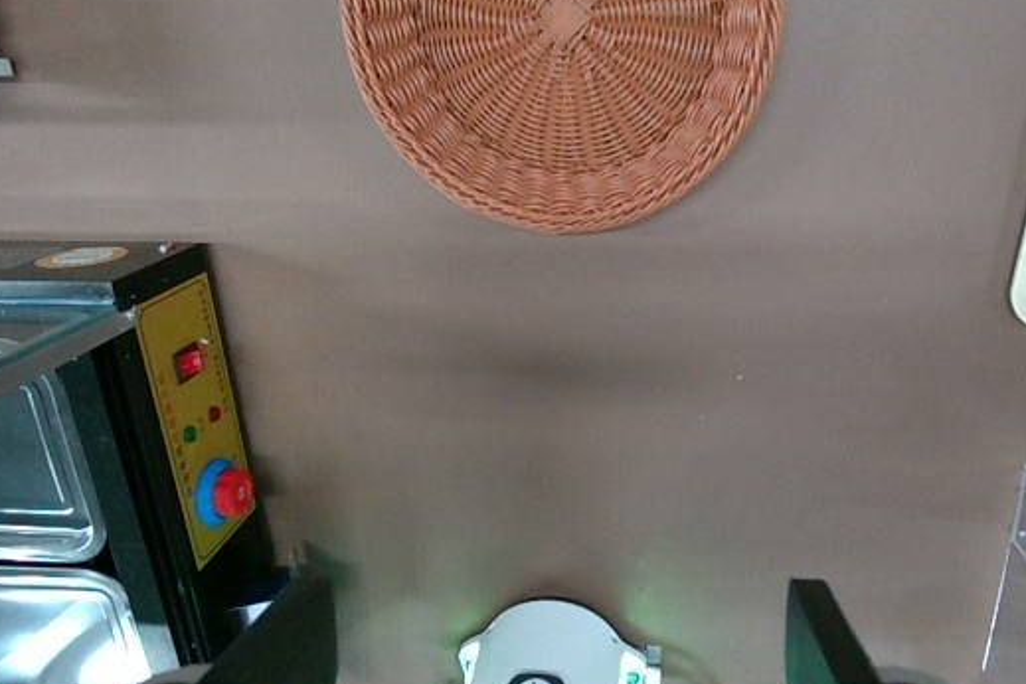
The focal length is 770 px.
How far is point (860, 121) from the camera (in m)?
0.569
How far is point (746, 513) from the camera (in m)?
0.701
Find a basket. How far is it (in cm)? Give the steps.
Pixel: (564, 22)
Endpoints: (348, 46), (777, 46)
Size in the image = 777 - 348 = 429 px
Real size ~ 29.1 cm
Distance from the camera = focal length * real size / size in the image = 770 * 29.1 / 429 = 52.2 cm
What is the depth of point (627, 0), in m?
0.539
